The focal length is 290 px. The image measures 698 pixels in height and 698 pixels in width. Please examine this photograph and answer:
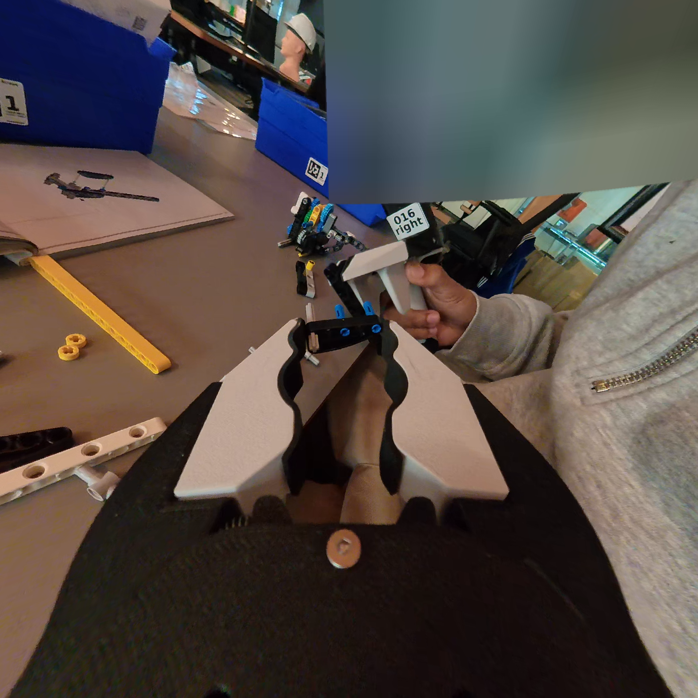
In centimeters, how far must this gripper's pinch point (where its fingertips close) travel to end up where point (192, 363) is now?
10.0

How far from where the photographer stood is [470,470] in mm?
67

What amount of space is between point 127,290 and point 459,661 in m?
0.235

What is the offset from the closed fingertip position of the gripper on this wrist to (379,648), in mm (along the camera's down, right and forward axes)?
(55, 4, -113)

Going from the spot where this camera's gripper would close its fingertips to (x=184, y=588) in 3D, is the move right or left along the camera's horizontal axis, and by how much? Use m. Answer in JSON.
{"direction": "left", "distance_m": 0.025}

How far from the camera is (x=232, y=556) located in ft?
0.161

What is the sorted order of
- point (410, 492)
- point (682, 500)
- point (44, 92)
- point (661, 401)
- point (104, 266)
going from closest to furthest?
point (410, 492) → point (682, 500) → point (661, 401) → point (104, 266) → point (44, 92)

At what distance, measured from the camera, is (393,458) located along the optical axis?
0.072 meters

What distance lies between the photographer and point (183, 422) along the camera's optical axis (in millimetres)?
78

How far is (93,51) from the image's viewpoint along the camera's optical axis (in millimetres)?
236

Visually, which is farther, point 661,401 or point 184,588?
point 661,401

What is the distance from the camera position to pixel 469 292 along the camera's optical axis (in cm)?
30.7

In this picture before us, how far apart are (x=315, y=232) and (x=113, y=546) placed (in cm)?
34.8

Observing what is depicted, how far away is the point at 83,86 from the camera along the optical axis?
24.7 centimetres

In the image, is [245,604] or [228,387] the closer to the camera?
[245,604]

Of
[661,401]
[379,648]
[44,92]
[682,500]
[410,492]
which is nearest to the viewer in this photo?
[379,648]

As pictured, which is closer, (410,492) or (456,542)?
(456,542)

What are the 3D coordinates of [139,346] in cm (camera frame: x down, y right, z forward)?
(-0.1, -11.5, 16.0)

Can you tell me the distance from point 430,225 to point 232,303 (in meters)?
0.217

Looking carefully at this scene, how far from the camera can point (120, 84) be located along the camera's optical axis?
26.6cm

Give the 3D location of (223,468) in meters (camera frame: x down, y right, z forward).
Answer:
(0.027, -0.029, 0.067)

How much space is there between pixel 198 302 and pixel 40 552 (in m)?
0.154

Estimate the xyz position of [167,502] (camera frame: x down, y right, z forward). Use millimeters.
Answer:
(32, -38, 60)

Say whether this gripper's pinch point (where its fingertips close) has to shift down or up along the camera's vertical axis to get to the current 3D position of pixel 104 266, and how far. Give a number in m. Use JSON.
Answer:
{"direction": "up", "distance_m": 0.041}

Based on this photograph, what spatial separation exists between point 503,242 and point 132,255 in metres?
2.299

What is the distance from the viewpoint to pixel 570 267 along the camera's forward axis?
3920mm

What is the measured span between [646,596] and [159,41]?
51.3cm
